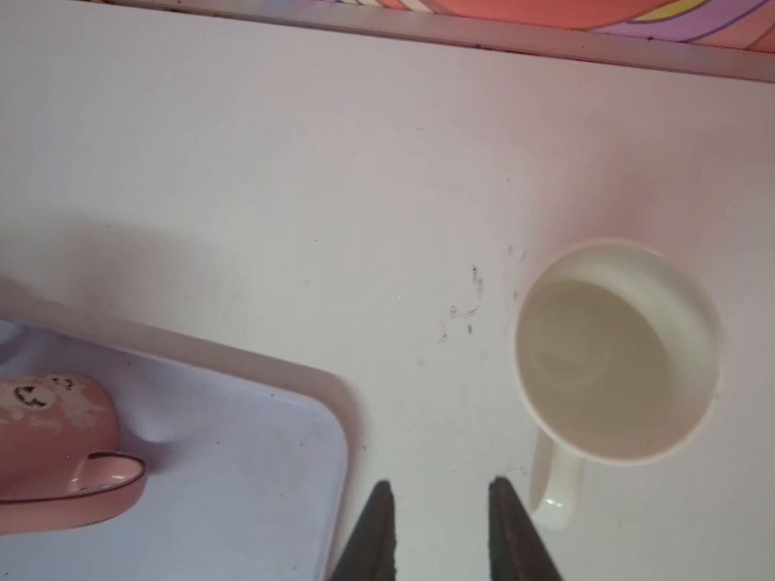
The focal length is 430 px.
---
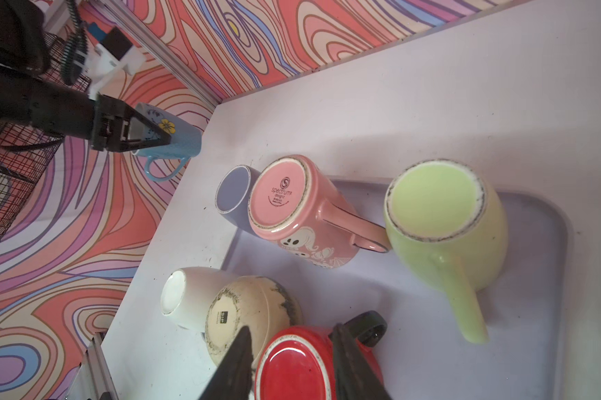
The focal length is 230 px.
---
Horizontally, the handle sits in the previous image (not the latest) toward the right.
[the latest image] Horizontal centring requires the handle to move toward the left.
